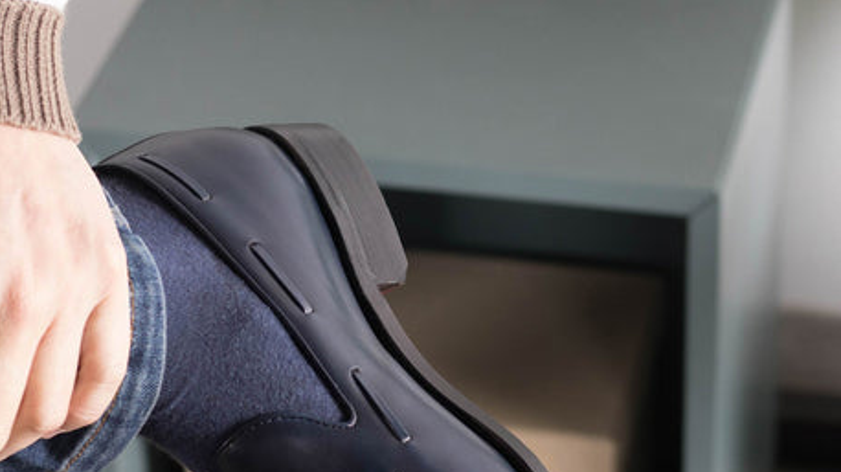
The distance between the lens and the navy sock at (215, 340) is 0.985 meters.
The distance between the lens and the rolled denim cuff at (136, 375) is 0.923 meters.
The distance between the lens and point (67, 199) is 0.857 meters.
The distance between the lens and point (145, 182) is 0.992 meters.
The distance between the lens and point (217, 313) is 0.987 meters.
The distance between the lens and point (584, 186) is 1.437 meters.
